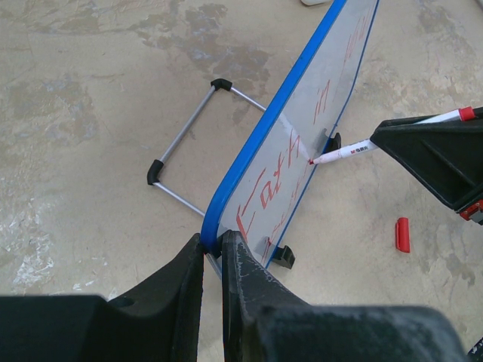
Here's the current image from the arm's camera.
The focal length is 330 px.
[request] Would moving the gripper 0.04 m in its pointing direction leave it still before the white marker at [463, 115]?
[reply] Yes
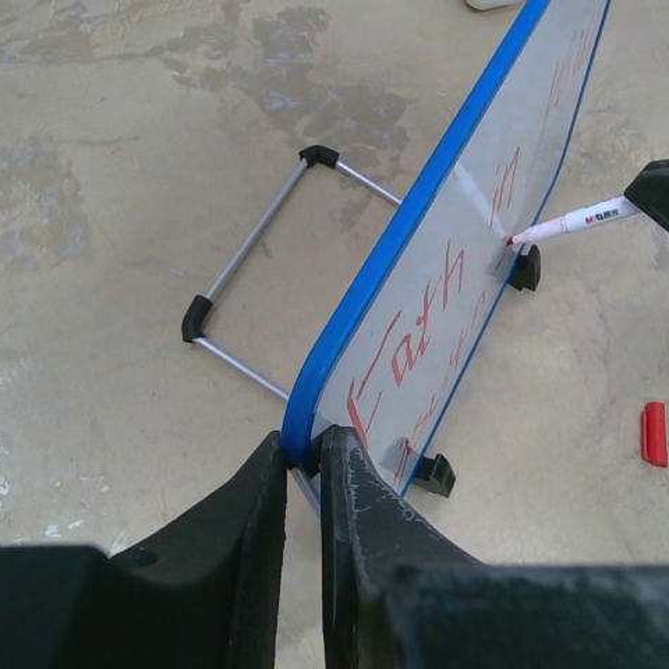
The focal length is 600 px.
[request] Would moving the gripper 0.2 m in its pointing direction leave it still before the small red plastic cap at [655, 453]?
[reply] No
